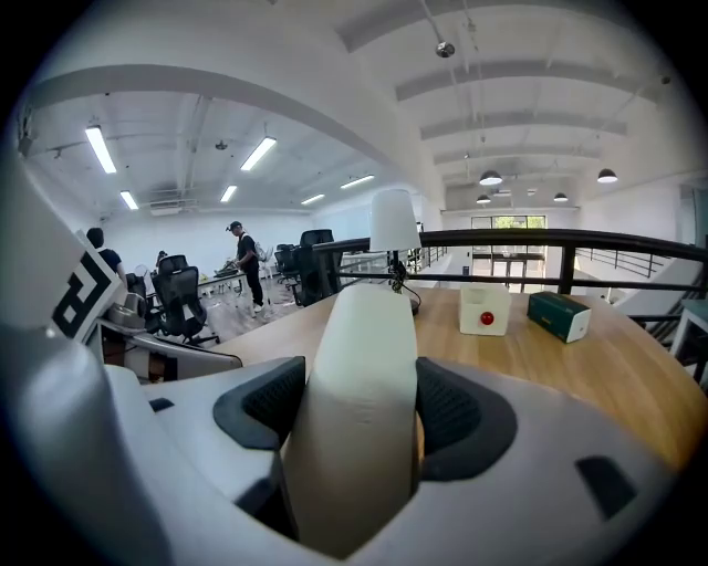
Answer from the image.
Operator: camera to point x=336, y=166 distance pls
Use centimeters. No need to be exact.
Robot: Approx. 468cm
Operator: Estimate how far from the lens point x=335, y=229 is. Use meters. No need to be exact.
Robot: Approx. 5.99m
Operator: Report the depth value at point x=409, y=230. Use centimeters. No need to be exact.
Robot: Approx. 44cm
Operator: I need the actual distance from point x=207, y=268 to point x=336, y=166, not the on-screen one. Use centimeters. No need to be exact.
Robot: Approx. 544cm
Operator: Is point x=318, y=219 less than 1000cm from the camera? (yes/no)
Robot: Yes
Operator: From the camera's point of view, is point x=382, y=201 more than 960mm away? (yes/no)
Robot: No
